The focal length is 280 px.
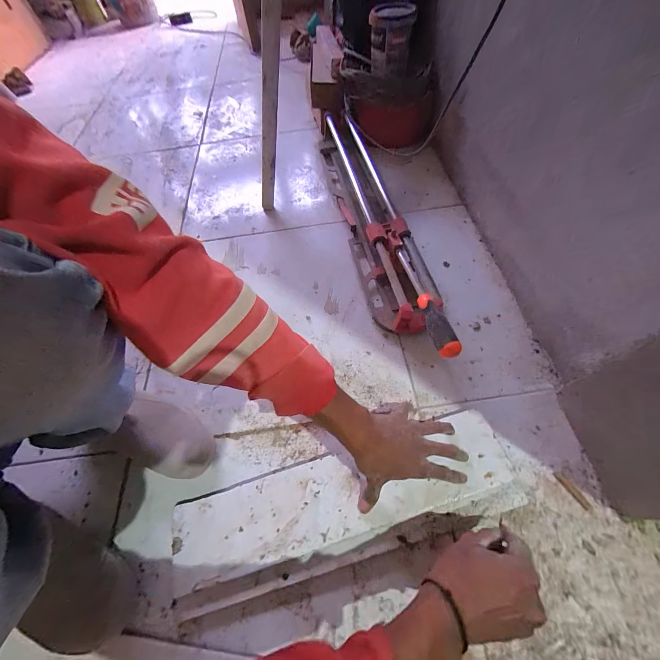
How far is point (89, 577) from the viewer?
0.379 meters

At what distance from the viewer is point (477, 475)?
1.336 feet

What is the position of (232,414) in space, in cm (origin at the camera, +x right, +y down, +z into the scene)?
(-17.4, 15.1, 50.2)

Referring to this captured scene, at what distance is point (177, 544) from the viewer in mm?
396

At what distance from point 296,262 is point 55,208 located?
0.534 metres

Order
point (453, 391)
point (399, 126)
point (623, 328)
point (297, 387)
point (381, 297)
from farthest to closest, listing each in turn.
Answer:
point (399, 126)
point (381, 297)
point (453, 391)
point (623, 328)
point (297, 387)

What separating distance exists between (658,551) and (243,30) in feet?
8.937

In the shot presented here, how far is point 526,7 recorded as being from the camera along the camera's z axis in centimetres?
48.9

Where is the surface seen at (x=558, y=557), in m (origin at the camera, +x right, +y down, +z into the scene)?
(0.308, 0.306, 0.377)

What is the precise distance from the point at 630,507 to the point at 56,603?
2.380 feet

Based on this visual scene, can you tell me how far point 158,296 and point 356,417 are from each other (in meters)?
0.242

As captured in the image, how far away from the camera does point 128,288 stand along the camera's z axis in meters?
0.205

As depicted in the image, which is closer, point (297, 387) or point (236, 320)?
point (236, 320)

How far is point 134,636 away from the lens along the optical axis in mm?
360

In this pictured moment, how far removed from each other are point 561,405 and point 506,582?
30.7cm

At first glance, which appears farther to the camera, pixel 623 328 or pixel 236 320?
pixel 623 328

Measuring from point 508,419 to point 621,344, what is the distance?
0.603ft

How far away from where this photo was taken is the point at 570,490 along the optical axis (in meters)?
0.411

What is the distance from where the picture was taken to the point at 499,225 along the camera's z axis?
0.646 meters

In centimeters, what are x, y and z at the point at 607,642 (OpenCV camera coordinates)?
(33.1, 37.3, 33.4)

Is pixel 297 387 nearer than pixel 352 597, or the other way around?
pixel 297 387

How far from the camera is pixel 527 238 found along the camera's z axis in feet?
1.931

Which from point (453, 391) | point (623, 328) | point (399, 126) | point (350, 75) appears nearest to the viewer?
point (623, 328)
